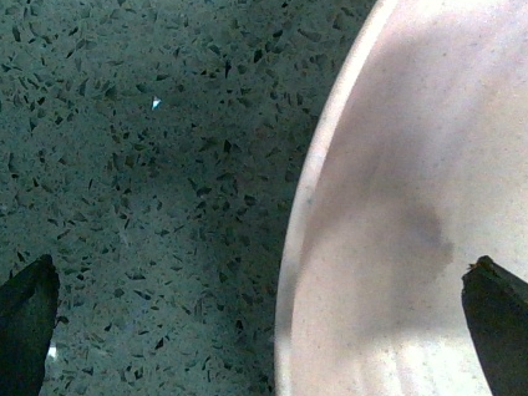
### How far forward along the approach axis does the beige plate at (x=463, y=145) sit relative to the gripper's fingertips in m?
0.015

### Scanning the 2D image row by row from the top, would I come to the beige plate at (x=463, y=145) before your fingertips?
yes

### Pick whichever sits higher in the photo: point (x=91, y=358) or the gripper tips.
the gripper tips

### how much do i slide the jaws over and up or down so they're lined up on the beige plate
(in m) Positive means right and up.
0.043, 0.022

